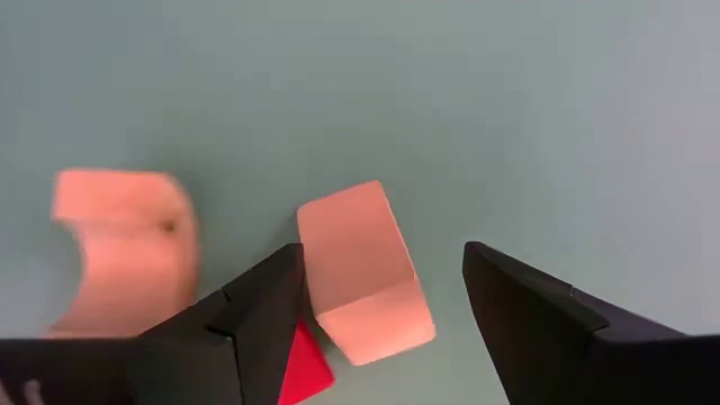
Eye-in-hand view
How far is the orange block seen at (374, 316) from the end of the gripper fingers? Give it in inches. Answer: 0.7
